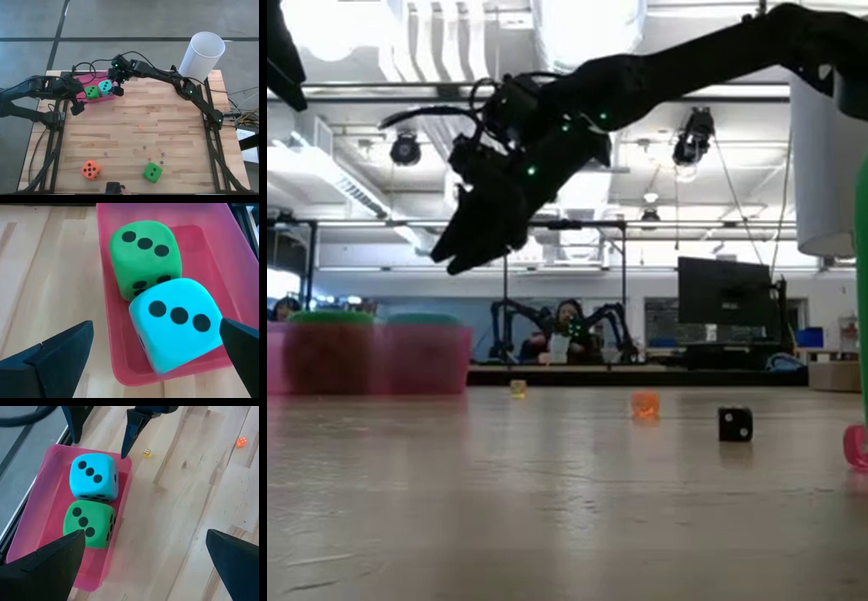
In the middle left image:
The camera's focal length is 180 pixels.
fingers closest to the bright green die at (144, 257) or the teal die at (178, 322):
teal die
